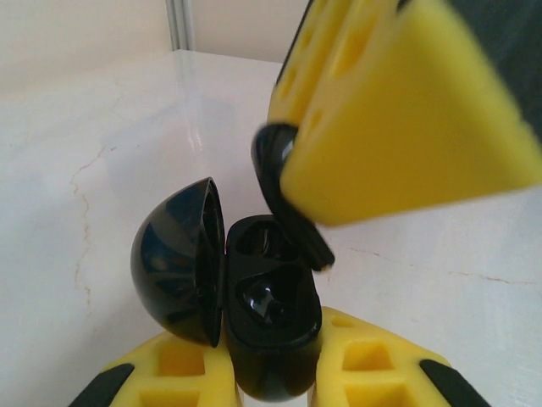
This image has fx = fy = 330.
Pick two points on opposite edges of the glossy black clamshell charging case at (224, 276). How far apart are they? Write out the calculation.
True size: about 4.8 cm
Edge pixels: (148, 216), (319, 351)
Size in the image = sqrt((319 - 148)^2 + (351 - 216)^2) = 218 px
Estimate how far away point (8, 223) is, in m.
0.251
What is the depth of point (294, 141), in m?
0.066
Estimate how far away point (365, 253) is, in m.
0.233
